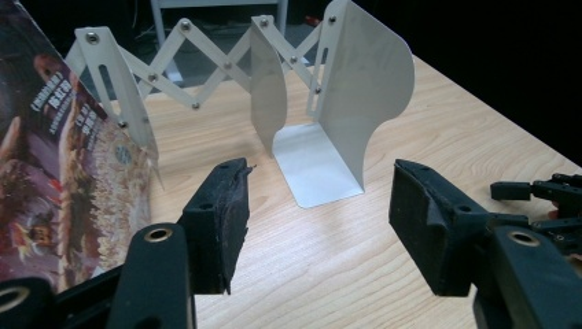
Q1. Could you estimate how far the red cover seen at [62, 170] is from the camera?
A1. 0.215m

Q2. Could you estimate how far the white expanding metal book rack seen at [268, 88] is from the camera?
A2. 0.298m

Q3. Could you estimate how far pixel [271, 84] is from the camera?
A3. 0.289m

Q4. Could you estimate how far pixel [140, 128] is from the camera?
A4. 0.311m

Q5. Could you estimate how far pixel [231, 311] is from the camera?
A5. 0.252m

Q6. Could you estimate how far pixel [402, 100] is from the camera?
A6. 0.273m

